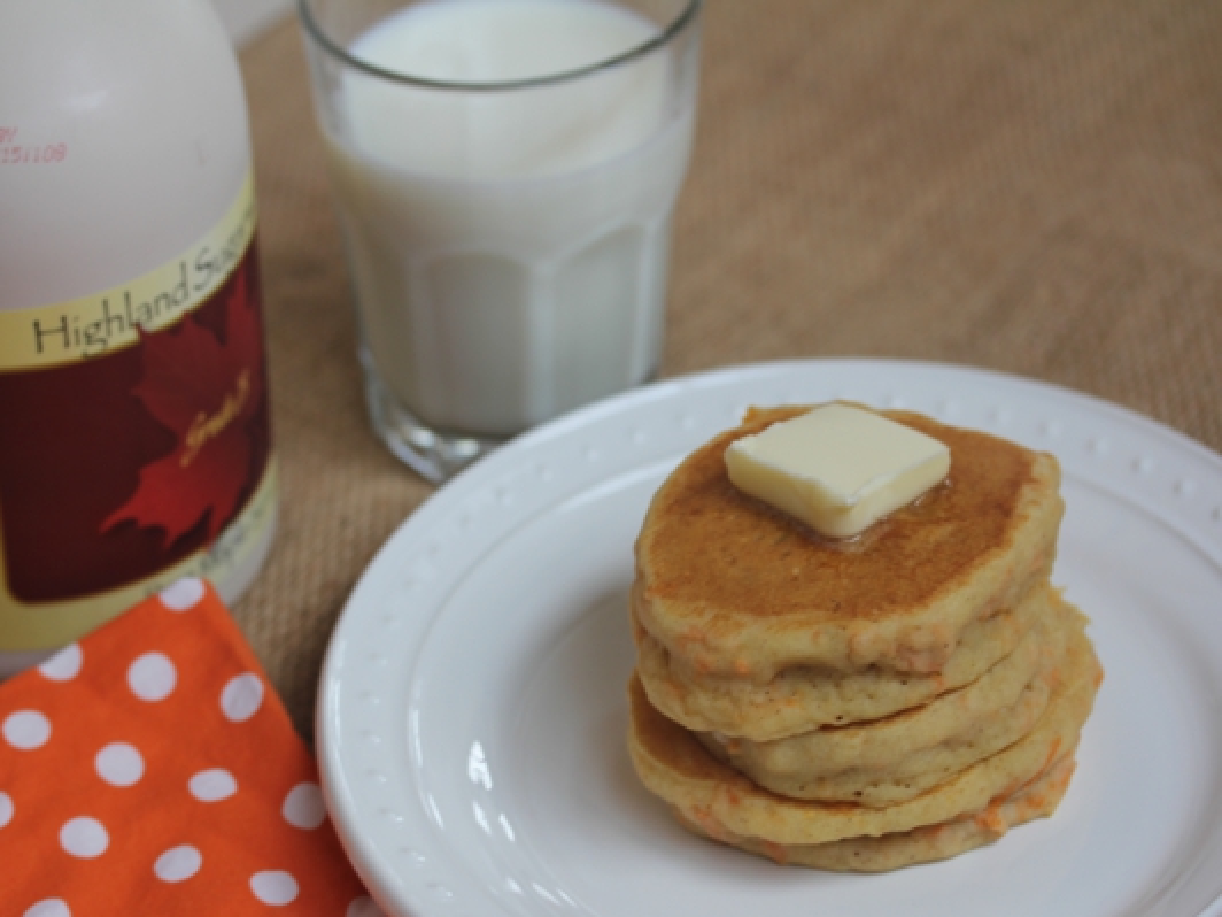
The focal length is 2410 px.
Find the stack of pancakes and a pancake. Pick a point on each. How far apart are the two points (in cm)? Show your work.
Stack of pancakes: at (860, 660), depth ≈ 43.5 cm
Pancake: at (846, 821), depth ≈ 44.8 cm
Gap across the image ≈ 3.1 cm
Depth gap = 44.8 - 43.5 = 1.3 cm
Total distance = sqrt(gap across the image^2 + depth gap^2) = sqrt(3.1^2 + 1.3^2) = 3.4 cm
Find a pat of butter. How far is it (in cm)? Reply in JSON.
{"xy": [837, 467], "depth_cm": 45.6}
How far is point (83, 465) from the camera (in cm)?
50.2
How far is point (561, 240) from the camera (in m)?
0.57
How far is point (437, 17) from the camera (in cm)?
59.6
